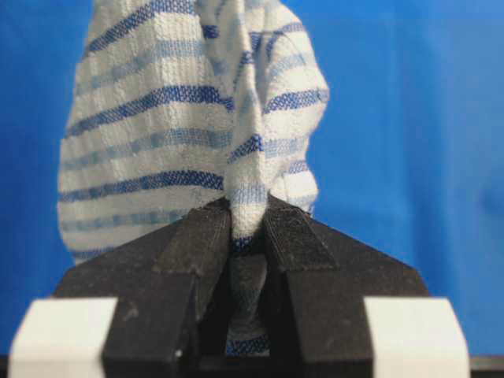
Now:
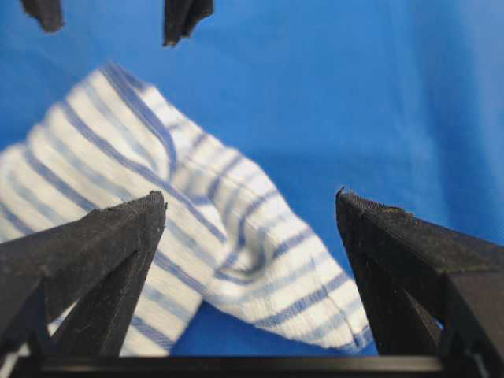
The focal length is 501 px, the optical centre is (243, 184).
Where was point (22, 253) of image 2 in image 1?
on the gripper
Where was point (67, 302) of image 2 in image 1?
on the gripper
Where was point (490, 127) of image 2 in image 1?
[442, 212]
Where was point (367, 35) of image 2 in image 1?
[362, 138]
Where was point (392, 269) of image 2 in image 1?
on the gripper
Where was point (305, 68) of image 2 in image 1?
[317, 159]
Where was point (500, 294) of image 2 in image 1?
on the gripper
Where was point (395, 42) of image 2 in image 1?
[382, 144]
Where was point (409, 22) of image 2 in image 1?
[393, 130]
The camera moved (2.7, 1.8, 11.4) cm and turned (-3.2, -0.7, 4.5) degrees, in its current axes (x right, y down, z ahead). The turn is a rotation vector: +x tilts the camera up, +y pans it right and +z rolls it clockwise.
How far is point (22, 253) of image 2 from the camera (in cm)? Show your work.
Same point in image 1: it moves with the camera, so can't triangulate
Depth by eye ≈ 10.3 cm
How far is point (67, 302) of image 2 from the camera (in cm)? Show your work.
Same point in image 1: it moves with the camera, so can't triangulate
Depth by eye ≈ 9.9 cm
